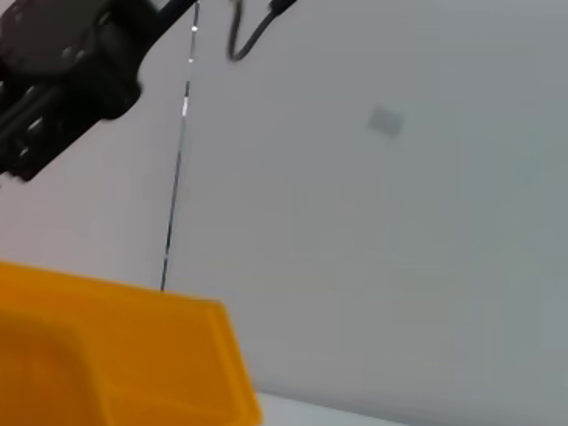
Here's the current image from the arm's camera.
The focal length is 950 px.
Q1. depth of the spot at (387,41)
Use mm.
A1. I'd estimate 855mm.

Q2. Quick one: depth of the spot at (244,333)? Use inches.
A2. Roughly 35.2in.

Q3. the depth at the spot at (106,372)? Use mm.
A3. About 556mm from the camera.

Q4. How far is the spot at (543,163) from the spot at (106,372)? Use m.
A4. Around 0.432m.

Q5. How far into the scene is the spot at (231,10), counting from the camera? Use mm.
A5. Estimated at 905mm.

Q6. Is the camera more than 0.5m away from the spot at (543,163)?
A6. Yep.

